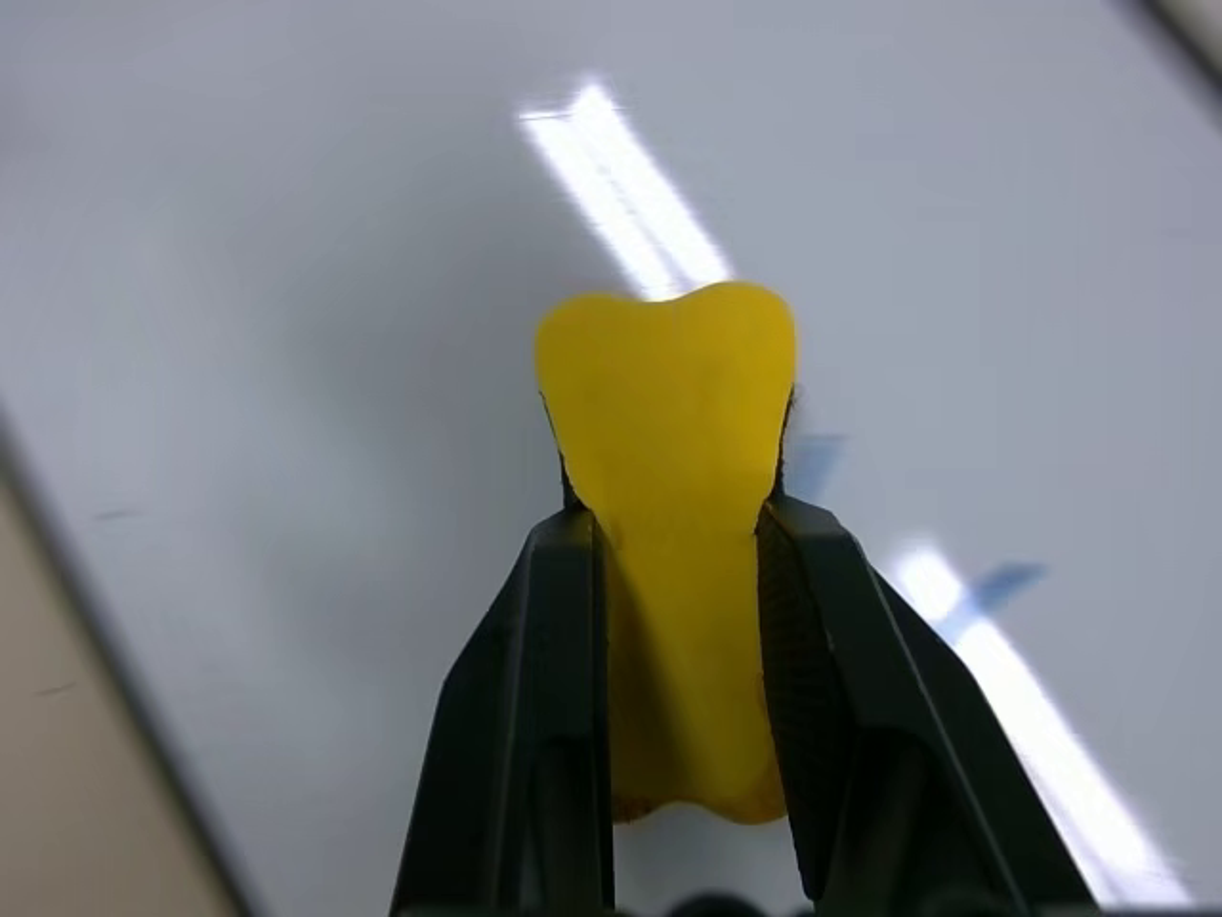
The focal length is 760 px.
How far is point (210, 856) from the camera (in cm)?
13.4
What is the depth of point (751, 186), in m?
0.131
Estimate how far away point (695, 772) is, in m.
0.089
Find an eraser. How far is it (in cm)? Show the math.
Pixel: (669, 384)
Edges: (665, 298), (665, 805)
Span in pixels = 805 − 298 = 507 px
Actual span ≈ 6.3 cm
Depth = focal length × actual span / span in pixels = 760 × 6.3 / 507 = 9.4 cm
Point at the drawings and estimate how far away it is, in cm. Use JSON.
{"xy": [818, 467], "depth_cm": 12.5}
